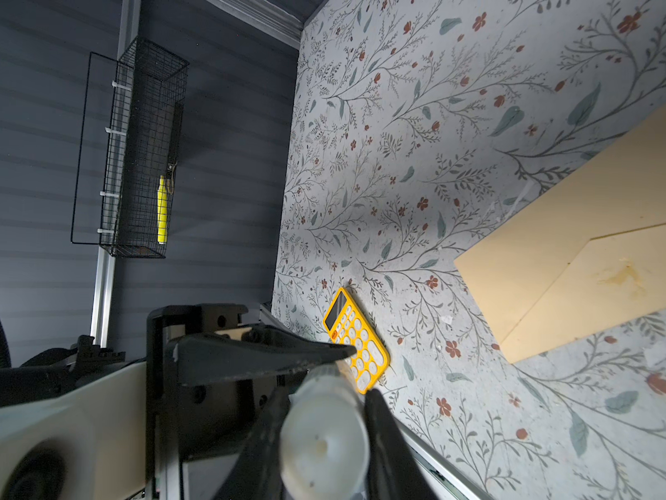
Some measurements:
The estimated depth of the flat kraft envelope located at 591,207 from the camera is 22.8 centimetres.
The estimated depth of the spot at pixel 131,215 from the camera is 61.5 centimetres.
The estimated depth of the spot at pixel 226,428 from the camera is 14.8 centimetres.
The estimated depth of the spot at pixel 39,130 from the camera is 52.2 centimetres.
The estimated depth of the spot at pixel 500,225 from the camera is 28.7 centimetres.
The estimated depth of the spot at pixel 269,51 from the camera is 75.3 centimetres.
